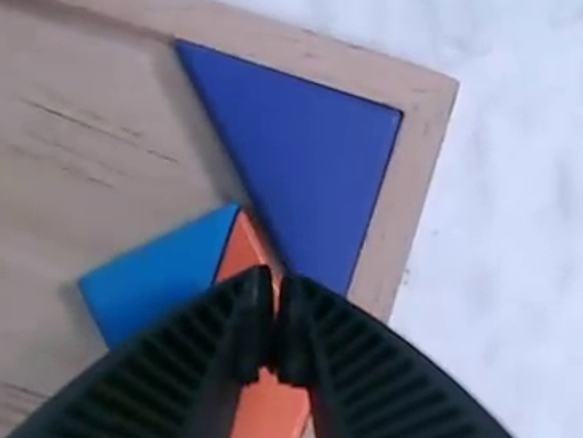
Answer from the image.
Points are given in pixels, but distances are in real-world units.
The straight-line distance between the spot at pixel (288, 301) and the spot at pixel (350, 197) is 1.2 inches.
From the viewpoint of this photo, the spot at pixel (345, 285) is 5.5 inches away.
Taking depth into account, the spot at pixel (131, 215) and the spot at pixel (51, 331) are 1.1 inches apart.
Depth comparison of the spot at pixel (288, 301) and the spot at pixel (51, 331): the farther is the spot at pixel (51, 331).
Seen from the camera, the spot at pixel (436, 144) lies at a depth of 5.6 inches.
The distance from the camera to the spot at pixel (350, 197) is 5.5 inches.
